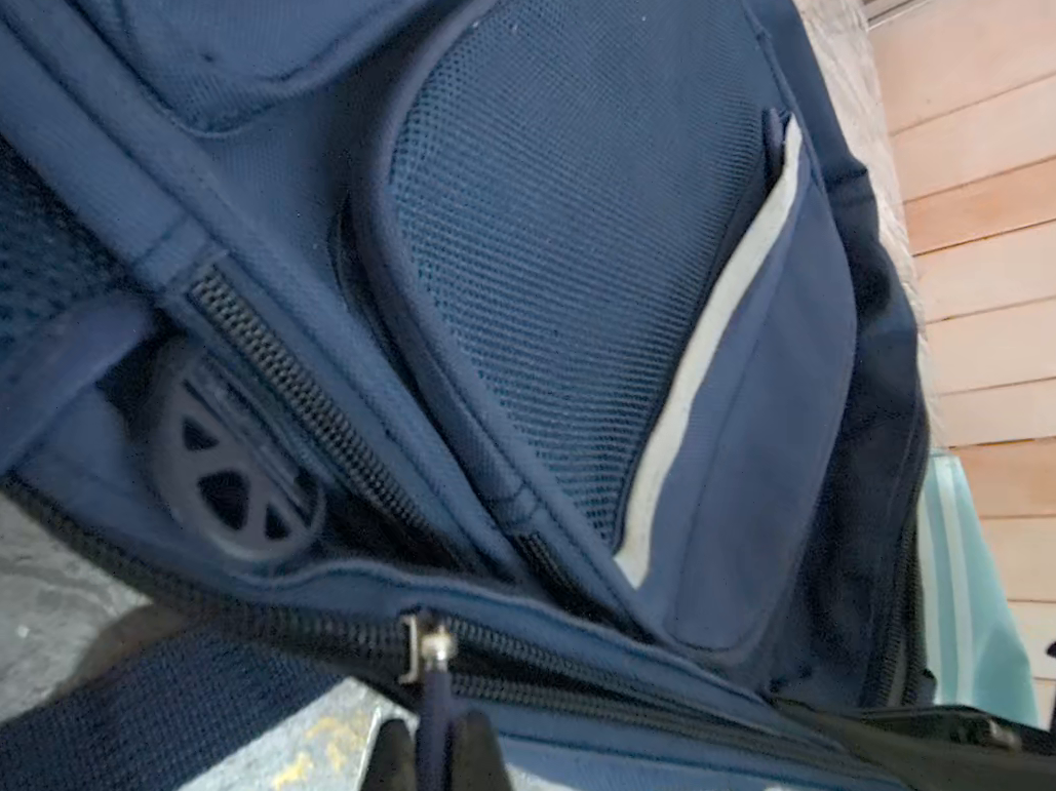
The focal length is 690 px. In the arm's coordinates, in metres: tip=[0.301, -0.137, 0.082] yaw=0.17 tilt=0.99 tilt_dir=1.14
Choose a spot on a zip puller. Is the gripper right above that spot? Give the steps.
Zip puller: pixel (425, 646)
Where the gripper would land: (209, 693)
Offset right in the image ≈ 0.005 m
Offset up in the image ≈ 0.012 m
Image right, in the arm's axes = (cos(yaw), sin(yaw)) = (cos(0.17), sin(0.17)) = (0.986, 0.169)
Image up, in the arm's axes = (-sin(yaw), cos(yaw)) = (-0.169, 0.986)
Move = offset right · image right + offset up · image up = 0.005 · (0.986, 0.169) + 0.012 · (-0.169, 0.986) = (0.003, 0.013) m
Goal = tip + move = (0.301, -0.137) + (0.003, 0.013) = (0.304, -0.124) m
Distance to move = √(0.003² + 0.013²) = 0.013 m
Lined up (within 0.02 m)? 0.013 < 0.02, so yes
